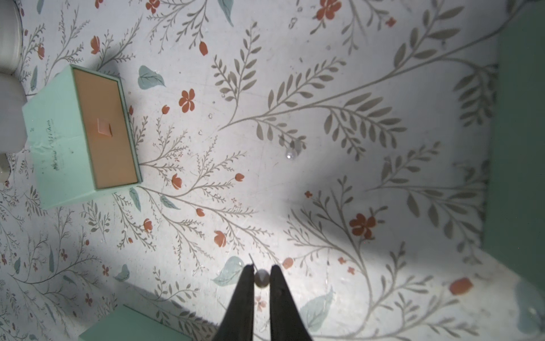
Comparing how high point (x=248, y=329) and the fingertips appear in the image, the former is lower.
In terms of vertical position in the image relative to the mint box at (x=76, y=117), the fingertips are further down.
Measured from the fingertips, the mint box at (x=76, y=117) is 16.8 centimetres away.
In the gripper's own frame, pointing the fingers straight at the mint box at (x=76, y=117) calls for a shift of 13.9 centimetres left and 5.6 centimetres up.
